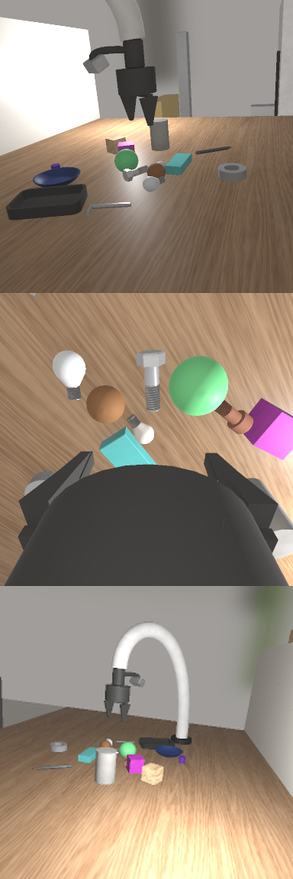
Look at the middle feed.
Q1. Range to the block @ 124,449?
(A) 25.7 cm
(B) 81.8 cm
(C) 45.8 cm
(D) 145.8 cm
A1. A

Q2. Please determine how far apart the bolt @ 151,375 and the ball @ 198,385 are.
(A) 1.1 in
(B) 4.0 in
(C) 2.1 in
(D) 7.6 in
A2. C

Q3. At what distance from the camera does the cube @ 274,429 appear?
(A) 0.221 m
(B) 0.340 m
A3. A

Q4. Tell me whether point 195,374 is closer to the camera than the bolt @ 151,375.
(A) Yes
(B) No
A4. A

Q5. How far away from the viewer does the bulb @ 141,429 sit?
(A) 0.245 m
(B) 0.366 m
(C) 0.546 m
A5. A

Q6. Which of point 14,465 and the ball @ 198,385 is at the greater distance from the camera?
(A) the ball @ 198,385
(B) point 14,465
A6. B

